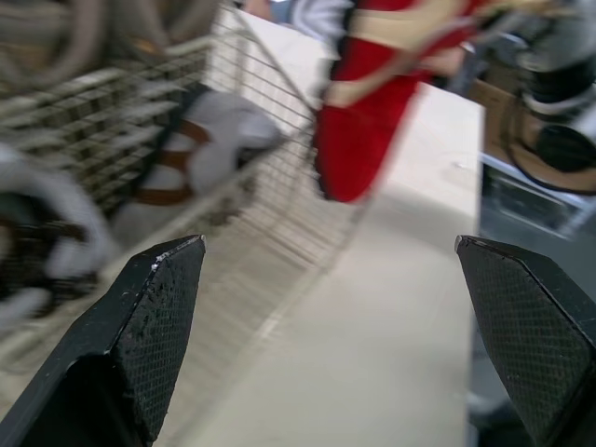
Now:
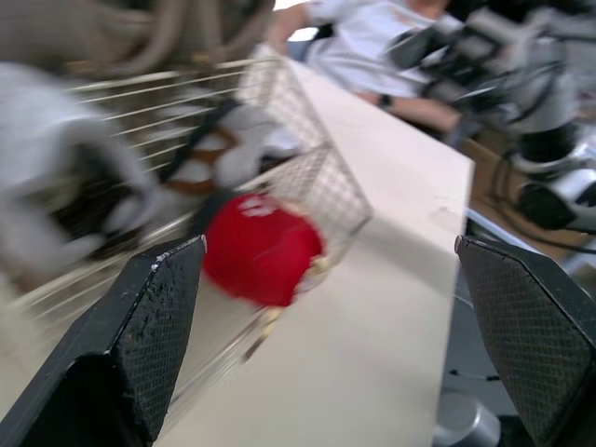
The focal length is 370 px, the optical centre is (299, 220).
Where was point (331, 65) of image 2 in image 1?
[318, 22]
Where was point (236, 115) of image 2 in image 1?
[202, 106]
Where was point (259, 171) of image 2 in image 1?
[238, 167]
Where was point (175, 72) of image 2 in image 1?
[116, 67]
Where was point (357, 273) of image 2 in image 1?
[367, 252]
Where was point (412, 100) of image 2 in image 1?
hidden
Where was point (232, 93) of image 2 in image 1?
[199, 77]
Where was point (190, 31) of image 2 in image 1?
[121, 17]
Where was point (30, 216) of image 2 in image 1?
out of view
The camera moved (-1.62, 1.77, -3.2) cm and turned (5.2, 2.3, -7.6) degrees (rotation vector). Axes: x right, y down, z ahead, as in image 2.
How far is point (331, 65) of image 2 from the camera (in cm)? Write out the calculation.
In image 1: (318, 22)
Lens distortion: small
Without the rotation = (318, 22) rotated by (-5.2, -2.3, 7.6) degrees = (325, 67)
Parallax in x = 325 − 331 = -6 px, too small to triangulate
Depth ≈ 102.7 cm
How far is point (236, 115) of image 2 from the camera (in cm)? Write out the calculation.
In image 1: (202, 106)
Lens distortion: small
Without the rotation = (202, 106) rotated by (-5.2, -2.3, 7.6) degrees = (202, 128)
Parallax in x = 202 − 236 = -34 px
Pixels from centre = 202 − 299 = -97 px
Depth = (focal length × move right − pixels from centre × move ahead) ÷ parallax = (370 × (-1.62) − (-97) × (-3.2)) ÷ (-34) = (-599.4 − 310.4) ÷ (-34) = -909.8 ÷ (-34) = 26.8 cm
